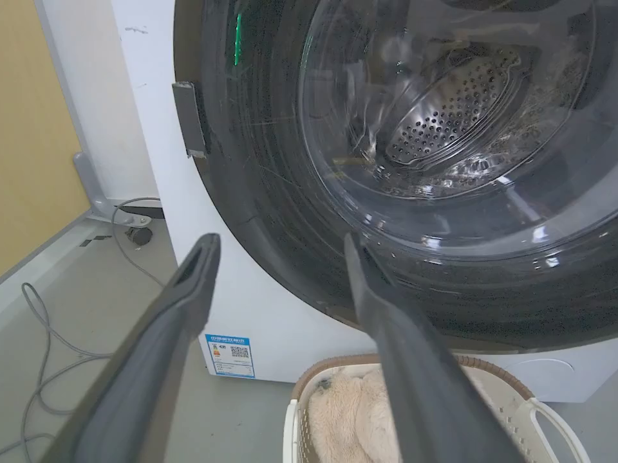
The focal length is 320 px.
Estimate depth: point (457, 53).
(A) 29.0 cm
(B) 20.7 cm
(A)
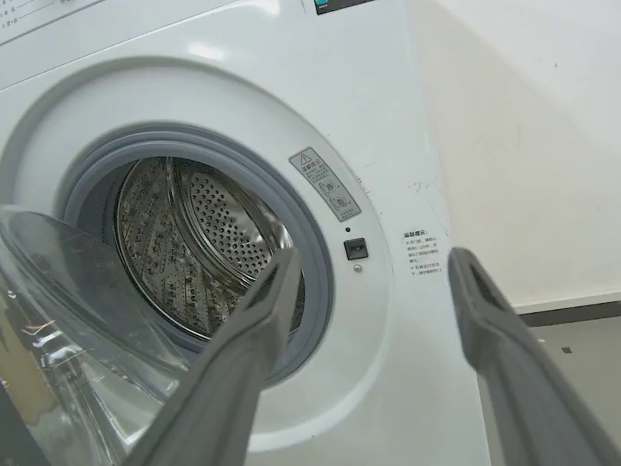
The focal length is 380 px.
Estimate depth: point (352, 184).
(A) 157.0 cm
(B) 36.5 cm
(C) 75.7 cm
(B)
